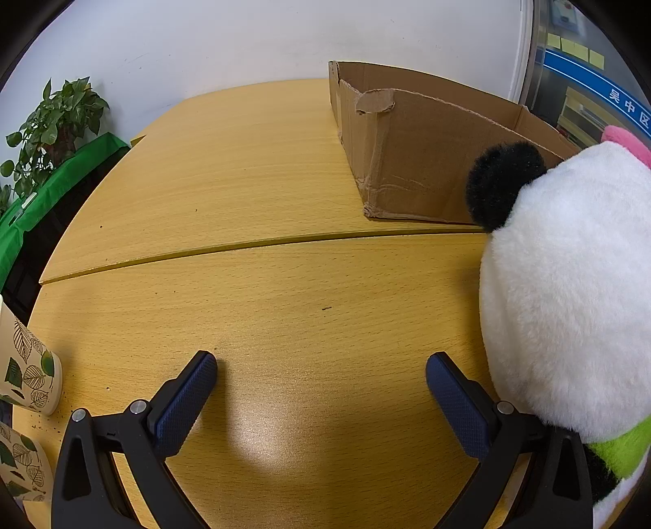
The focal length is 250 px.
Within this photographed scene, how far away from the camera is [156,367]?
106mm

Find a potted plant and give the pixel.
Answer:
(48, 126)

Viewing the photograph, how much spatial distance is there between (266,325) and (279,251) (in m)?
0.050

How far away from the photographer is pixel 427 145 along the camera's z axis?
4.69 inches

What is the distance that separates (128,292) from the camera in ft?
0.436

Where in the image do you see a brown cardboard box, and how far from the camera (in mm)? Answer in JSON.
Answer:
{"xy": [427, 155], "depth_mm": 124}

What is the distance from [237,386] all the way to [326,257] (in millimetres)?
88

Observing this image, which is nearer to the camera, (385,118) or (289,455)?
(289,455)

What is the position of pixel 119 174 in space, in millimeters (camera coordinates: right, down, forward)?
(-290, -153, 246)

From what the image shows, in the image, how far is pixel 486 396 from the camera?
6.8cm

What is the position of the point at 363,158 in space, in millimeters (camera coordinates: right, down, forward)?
(27, -81, 149)

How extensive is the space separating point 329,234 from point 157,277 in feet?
0.392

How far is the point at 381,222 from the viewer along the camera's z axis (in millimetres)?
169

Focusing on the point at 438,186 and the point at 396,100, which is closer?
the point at 396,100

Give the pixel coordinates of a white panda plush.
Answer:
(569, 293)

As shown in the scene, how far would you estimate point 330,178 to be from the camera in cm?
20.3

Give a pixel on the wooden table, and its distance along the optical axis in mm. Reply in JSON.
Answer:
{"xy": [244, 171], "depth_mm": 212}

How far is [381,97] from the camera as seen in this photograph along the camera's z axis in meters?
0.102

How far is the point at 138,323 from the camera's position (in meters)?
0.120

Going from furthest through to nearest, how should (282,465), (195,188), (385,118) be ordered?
(195,188), (385,118), (282,465)

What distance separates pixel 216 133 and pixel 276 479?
0.384 m
